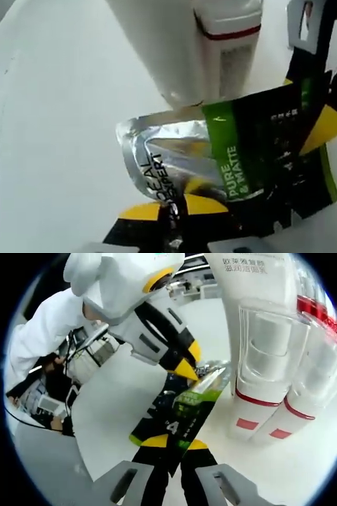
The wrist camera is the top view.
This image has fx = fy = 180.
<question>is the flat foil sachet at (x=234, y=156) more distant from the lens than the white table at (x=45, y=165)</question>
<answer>No.</answer>
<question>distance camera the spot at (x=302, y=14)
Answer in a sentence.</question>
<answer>The z-distance from the camera to the spot at (x=302, y=14) is 7.3 cm.</answer>
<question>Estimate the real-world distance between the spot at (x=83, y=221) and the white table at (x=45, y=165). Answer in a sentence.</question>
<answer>Going straight from the spot at (x=83, y=221) to the white table at (x=45, y=165) covers 8.1 cm.</answer>
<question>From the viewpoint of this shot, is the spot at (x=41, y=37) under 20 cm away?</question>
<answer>No.</answer>
